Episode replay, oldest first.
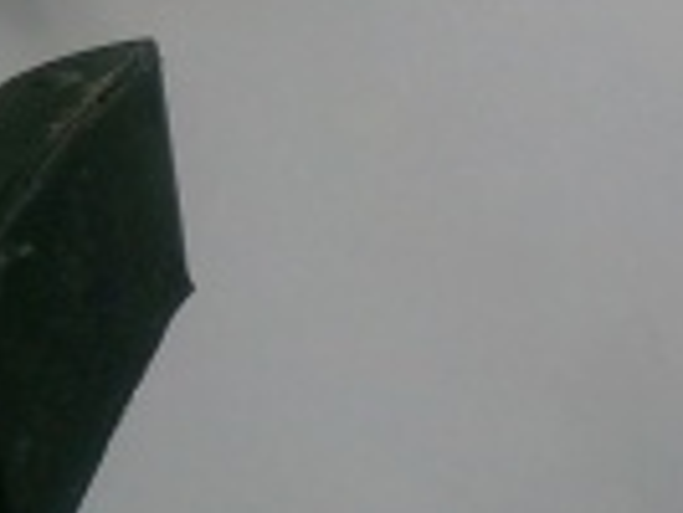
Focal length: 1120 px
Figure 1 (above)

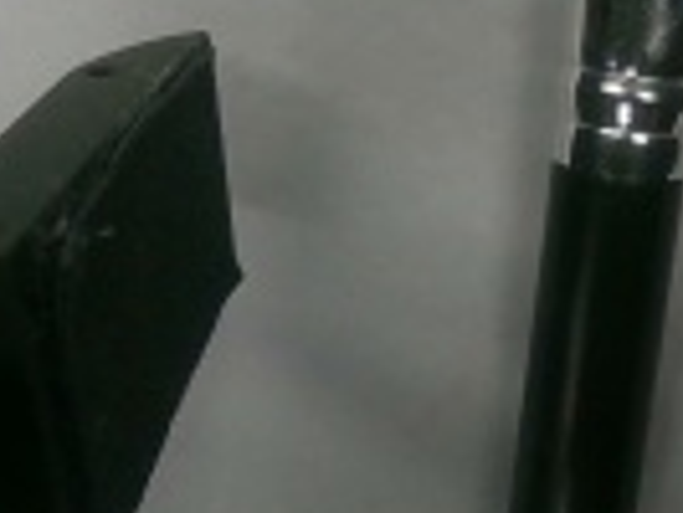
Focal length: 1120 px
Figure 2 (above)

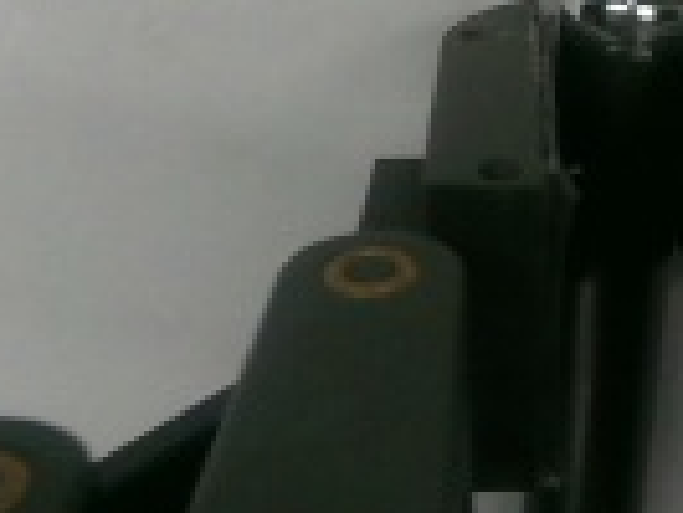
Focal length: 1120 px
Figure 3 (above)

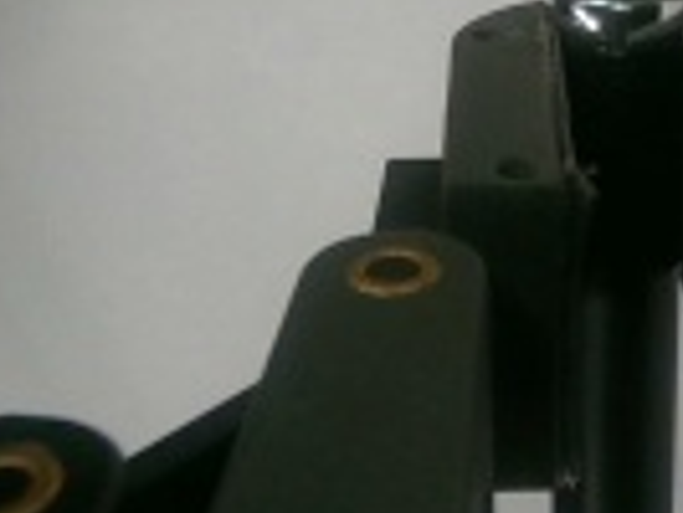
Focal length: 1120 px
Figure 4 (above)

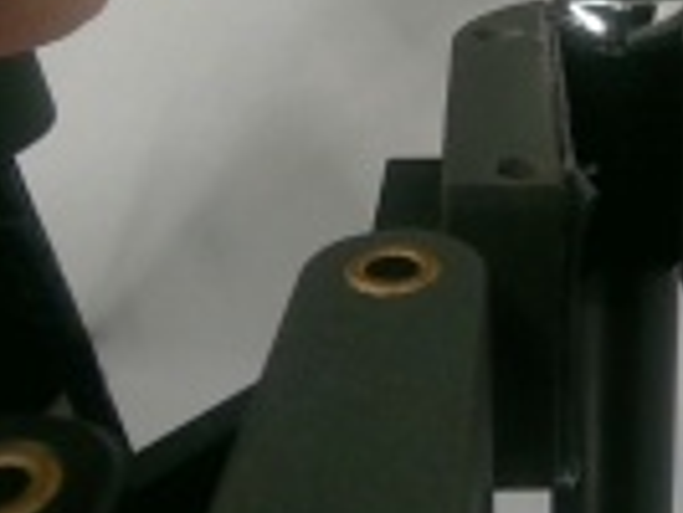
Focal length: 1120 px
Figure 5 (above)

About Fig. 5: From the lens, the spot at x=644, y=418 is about 0.091 metres away.
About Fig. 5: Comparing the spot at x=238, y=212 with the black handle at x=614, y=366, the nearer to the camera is the black handle at x=614, y=366.
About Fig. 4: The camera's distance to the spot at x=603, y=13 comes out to 0.080 metres.
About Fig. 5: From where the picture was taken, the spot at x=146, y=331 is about 0.347 metres away.
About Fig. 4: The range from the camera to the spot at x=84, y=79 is 0.307 metres.
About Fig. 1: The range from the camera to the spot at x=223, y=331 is 0.260 metres.
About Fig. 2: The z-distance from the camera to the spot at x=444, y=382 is 0.110 metres.
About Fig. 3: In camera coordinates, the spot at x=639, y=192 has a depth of 0.087 metres.
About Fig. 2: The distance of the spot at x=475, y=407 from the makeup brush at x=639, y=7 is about 0.042 metres.
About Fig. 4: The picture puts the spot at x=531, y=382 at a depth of 0.078 metres.
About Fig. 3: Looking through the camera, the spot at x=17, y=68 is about 0.111 metres away.
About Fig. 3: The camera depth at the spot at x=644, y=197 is 0.087 metres.
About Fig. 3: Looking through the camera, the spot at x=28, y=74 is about 0.111 metres away.
